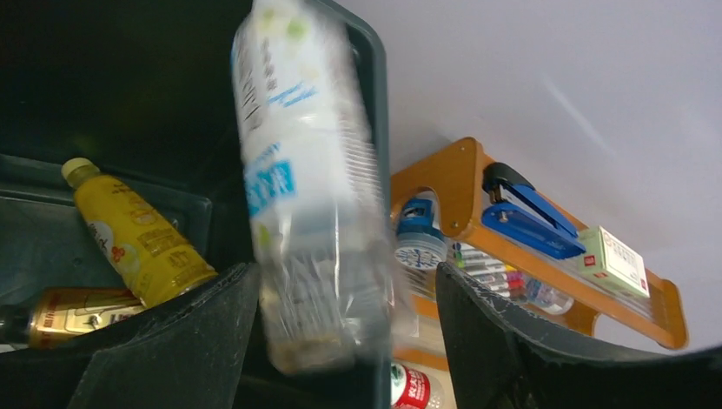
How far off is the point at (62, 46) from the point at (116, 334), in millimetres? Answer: Approximately 280mm.
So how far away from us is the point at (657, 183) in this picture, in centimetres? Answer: Approximately 43.8cm.
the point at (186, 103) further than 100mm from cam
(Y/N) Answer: Y.
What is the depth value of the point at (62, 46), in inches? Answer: Approximately 10.4in.
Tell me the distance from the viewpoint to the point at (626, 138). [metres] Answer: Approximately 0.379m.
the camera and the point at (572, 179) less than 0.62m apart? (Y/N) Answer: Y.
